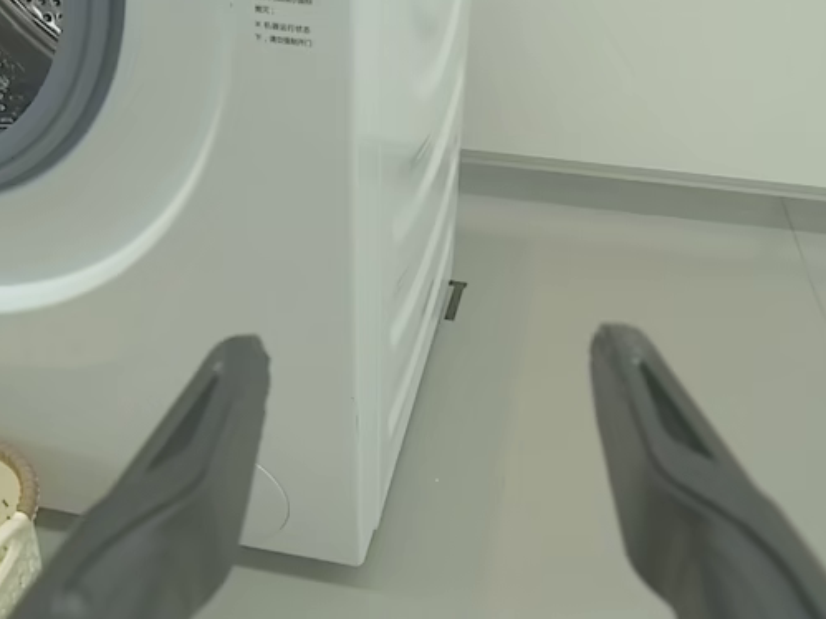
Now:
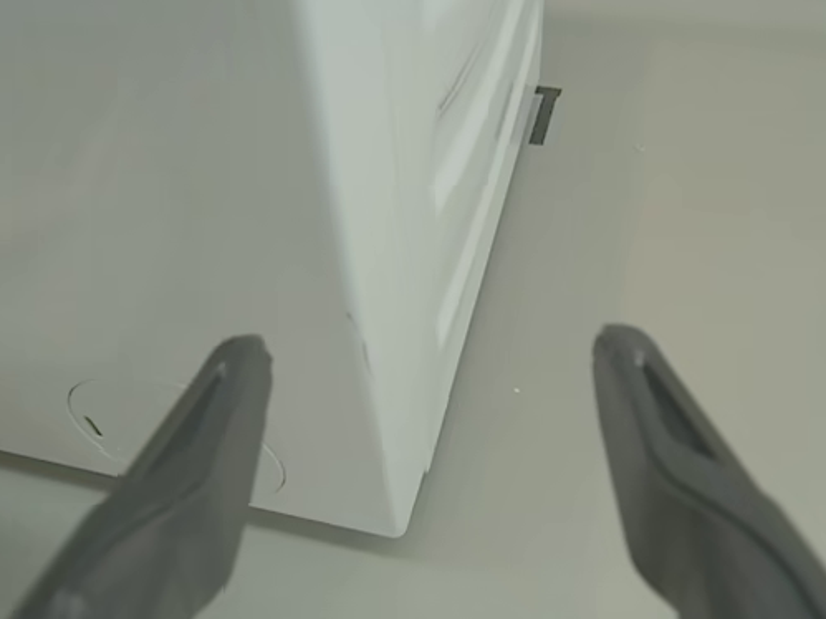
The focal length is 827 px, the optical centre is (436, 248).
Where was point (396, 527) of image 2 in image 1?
[358, 559]
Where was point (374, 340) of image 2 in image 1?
[367, 402]
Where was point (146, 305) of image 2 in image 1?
hidden
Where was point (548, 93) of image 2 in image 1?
[458, 285]
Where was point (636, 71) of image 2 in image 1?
[524, 274]
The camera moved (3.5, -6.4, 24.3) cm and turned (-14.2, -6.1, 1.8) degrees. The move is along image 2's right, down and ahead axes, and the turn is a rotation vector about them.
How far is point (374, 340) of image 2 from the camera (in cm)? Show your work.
In image 1: (367, 402)
Lens distortion: small
Without the rotation = (367, 402) rotated by (14.2, 6.1, -1.8) degrees = (458, 196)
Parallax in y = 196 − 340 = -144 px
Pixels from centre = 196 − 248 = -52 px
Depth = (focal length × move down − pixels from centre × move ahead) / parallax = (827 × (-6.4) − (-52) × 24.3) / (-144) = (-5292.8 − (-1263.6)) / (-144) = -4029.2 / (-144) = 28.0 cm
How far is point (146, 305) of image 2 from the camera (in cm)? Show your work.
In image 1: hidden, so can't triangulate
Estimated depth ≈ 29.3 cm
